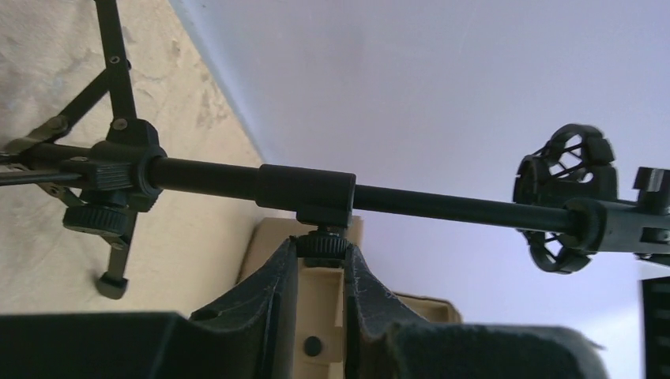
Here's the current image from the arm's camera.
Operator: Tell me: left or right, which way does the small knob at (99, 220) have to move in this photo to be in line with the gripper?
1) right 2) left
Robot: 1)
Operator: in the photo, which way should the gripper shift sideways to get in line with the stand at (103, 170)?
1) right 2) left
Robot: 2)
